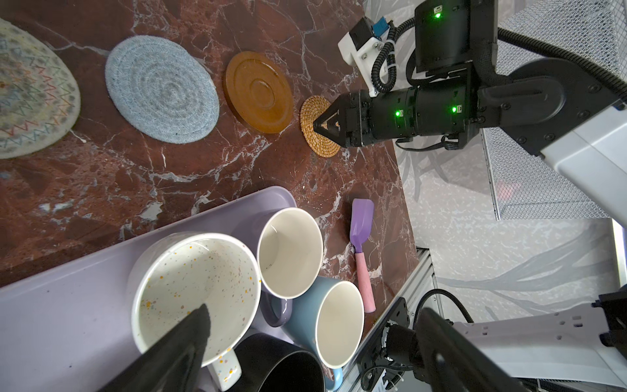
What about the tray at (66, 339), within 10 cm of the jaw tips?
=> no
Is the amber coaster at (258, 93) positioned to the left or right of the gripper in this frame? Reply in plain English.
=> With the gripper as reference, the amber coaster at (258, 93) sits to the left.
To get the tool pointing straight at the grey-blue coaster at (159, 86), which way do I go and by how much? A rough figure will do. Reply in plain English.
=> Lining the jaws up with the grey-blue coaster at (159, 86) requires a translation of 16 cm left and 8 cm up.
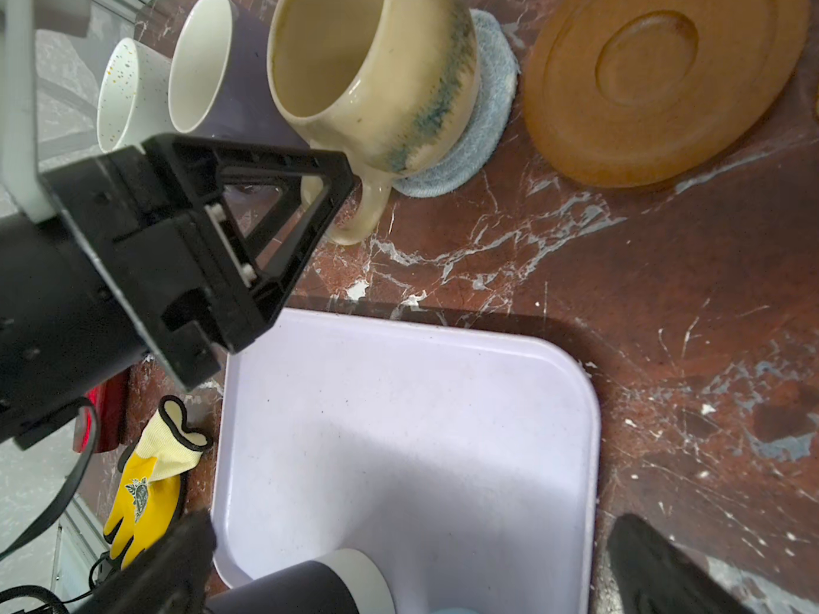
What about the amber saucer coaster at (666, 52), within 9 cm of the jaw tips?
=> no
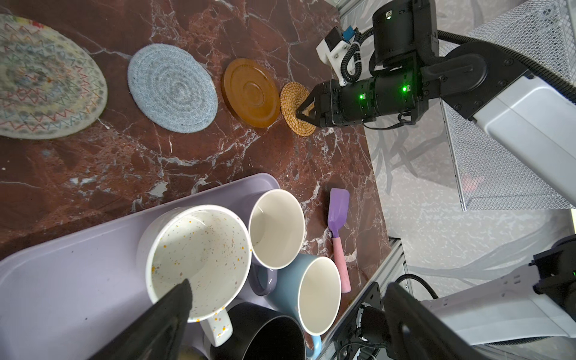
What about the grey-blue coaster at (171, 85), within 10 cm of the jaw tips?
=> no
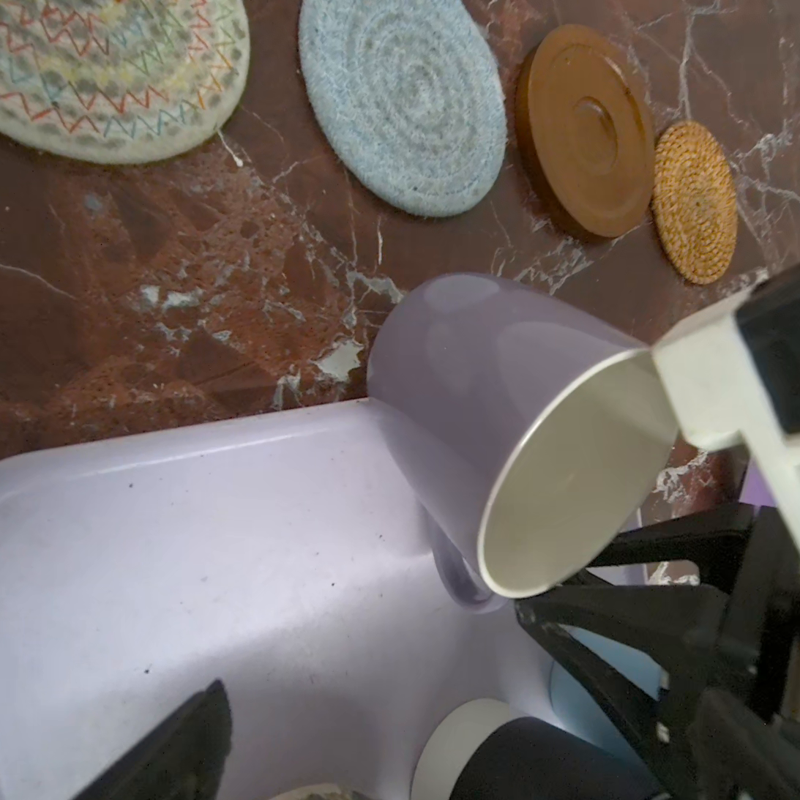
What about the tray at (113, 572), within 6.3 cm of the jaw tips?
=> no
